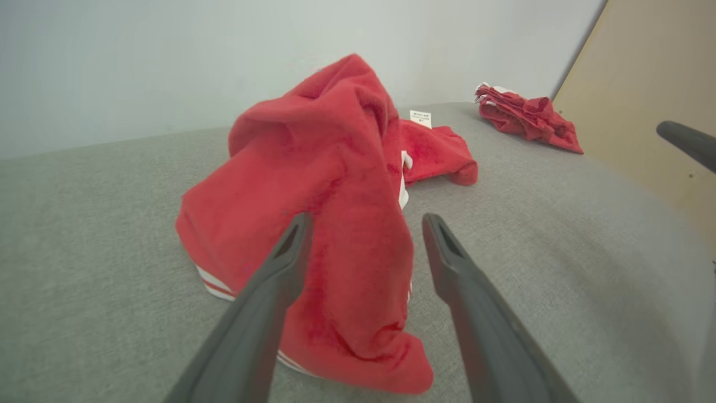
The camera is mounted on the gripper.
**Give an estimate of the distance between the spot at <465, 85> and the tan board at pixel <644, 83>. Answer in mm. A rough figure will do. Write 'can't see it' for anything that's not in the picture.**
676 millimetres

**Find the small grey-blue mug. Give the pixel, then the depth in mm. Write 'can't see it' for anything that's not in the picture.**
can't see it

